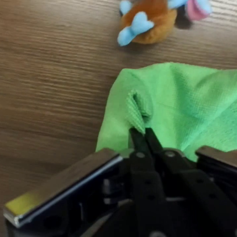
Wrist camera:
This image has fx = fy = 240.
The small soft toy at 154,24 sits 0.206m from the camera.
The distance between the lens and the spot at 103,101 is 0.254m.
The distance between the camera and the spot at 27,83 comes out to 0.250m.
In the real scene, the small soft toy at 154,24 and the spot at 213,213 are separated by 0.165m, point to point.
Of the spot at 140,192 and the spot at 228,11, the one in front from the camera's view is the spot at 140,192.
